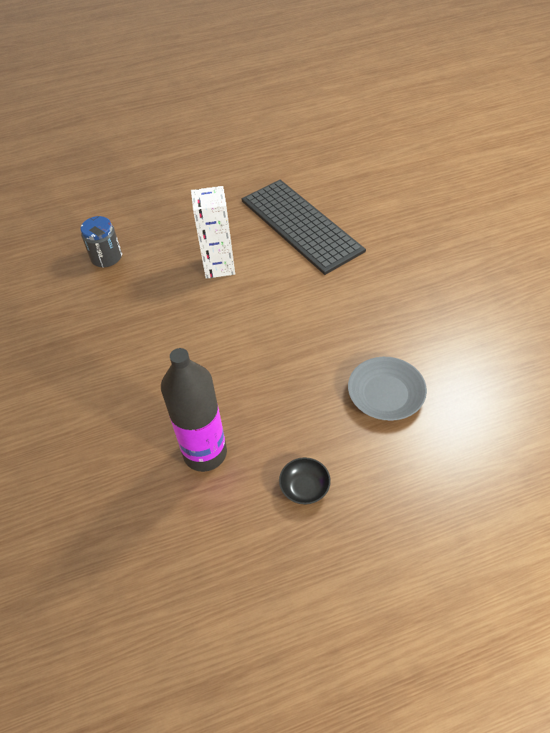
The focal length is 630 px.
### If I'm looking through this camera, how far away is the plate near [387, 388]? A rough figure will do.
1.3 m

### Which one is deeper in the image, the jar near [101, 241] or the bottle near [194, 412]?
the jar

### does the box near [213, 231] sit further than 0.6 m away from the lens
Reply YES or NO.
YES

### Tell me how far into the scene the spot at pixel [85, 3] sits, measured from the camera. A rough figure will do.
2.5 m

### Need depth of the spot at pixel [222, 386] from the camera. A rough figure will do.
1.4 m

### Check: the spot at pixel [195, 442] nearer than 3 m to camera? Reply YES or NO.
YES

